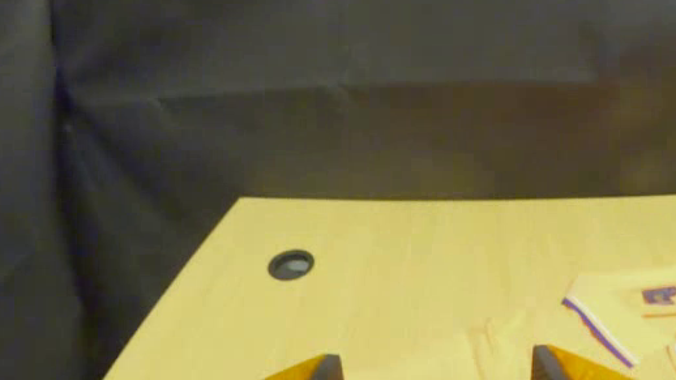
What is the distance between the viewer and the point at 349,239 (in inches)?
21.15

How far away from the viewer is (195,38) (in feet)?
1.86

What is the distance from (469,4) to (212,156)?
468mm

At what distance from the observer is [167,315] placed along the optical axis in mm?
451

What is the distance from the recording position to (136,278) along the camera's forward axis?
934 mm

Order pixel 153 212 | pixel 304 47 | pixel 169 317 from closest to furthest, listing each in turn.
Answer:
1. pixel 169 317
2. pixel 304 47
3. pixel 153 212

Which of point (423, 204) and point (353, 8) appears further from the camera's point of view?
point (423, 204)

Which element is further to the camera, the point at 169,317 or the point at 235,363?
the point at 169,317

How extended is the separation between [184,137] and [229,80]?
15.0 cm

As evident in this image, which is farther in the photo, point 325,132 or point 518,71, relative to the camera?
point 325,132

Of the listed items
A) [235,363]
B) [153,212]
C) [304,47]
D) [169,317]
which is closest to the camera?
[235,363]

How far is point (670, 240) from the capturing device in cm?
39.0

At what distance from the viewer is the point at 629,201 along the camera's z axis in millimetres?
479

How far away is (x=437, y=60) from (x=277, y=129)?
0.26 m

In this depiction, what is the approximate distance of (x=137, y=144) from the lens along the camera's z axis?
708mm

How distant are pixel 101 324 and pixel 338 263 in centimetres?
74.3

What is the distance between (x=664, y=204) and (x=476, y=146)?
294 mm

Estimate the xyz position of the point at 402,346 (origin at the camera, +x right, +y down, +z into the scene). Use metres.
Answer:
(0.054, 0.169, 0.367)

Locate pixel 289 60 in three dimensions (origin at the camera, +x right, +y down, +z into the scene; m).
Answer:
(-0.073, -0.196, 0.542)

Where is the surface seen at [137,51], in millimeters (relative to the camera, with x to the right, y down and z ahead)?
(-349, -249, 610)

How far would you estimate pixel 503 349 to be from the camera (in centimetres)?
33.5

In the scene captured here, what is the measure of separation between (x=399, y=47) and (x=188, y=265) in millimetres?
423

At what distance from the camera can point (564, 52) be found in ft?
1.39
